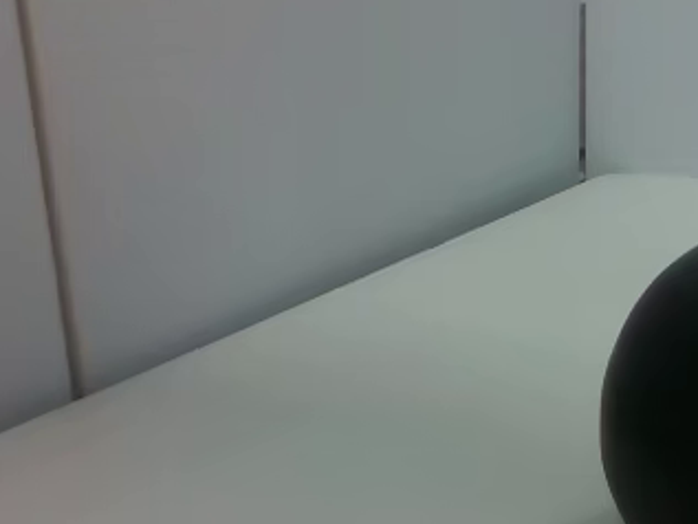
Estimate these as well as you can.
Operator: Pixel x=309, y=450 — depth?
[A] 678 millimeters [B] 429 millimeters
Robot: [B] 429 millimeters
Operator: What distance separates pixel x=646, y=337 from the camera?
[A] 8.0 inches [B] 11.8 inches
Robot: [B] 11.8 inches
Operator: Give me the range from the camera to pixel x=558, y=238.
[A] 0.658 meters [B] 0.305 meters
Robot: [A] 0.658 meters
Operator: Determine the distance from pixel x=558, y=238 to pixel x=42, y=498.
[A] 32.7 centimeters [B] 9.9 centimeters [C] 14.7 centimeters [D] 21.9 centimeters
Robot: [A] 32.7 centimeters
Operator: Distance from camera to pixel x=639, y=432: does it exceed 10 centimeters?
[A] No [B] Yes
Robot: [B] Yes
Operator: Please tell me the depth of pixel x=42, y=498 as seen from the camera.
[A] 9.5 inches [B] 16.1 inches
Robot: [B] 16.1 inches
